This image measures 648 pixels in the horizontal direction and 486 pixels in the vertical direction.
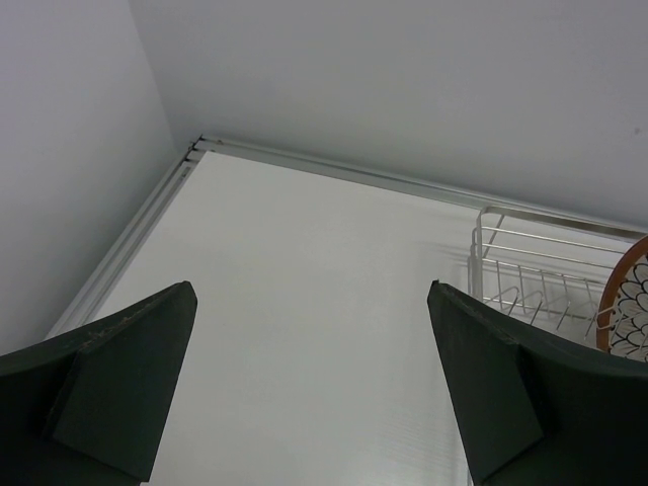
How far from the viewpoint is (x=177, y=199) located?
62.3cm

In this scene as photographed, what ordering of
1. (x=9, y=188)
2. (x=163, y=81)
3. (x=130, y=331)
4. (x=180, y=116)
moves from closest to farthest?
1. (x=130, y=331)
2. (x=9, y=188)
3. (x=163, y=81)
4. (x=180, y=116)

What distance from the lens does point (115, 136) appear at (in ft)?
2.084

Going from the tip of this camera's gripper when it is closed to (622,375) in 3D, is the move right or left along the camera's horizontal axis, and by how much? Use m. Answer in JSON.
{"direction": "right", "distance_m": 0.051}

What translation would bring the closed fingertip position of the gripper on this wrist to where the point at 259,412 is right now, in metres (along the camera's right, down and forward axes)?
(-0.068, 0.167, 0.284)

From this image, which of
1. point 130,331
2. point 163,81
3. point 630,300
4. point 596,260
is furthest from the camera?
point 163,81

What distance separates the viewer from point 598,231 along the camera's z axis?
0.589m

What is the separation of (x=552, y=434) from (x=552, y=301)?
542mm

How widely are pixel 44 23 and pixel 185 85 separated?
22.8 cm

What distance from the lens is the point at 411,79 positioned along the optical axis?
0.574m

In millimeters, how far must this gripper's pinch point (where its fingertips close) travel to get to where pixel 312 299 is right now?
376

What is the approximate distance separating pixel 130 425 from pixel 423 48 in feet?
1.857

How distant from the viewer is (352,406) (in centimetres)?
44.2

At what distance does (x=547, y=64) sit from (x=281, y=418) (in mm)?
549

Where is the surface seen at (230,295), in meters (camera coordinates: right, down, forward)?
(-0.128, 0.068, 0.521)

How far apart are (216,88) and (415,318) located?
19.60 inches

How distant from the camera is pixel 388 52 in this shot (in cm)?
55.4

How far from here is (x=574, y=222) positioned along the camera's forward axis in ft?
1.771

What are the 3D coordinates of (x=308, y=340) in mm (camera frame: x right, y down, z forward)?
(-24, 119, 485)

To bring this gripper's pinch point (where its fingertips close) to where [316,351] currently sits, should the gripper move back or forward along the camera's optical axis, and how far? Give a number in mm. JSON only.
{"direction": "forward", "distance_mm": 329}

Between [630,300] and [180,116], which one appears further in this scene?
[180,116]

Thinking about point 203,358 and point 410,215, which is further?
point 410,215

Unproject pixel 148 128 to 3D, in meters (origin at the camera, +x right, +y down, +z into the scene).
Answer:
(-0.323, -0.207, 0.708)

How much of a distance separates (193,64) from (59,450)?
2.242 ft

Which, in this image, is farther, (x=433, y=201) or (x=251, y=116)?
(x=251, y=116)

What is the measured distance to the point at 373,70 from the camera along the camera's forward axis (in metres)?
0.580

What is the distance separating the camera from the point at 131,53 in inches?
24.57
